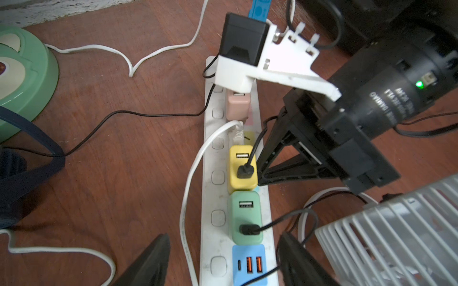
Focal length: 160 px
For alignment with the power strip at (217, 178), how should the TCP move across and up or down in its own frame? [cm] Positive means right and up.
-1.0, -2.8
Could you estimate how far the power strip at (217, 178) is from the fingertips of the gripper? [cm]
9.2
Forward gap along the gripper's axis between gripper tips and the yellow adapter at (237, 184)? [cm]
5.0
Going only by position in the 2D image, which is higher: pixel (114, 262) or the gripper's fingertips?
the gripper's fingertips
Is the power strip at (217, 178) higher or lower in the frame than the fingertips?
higher
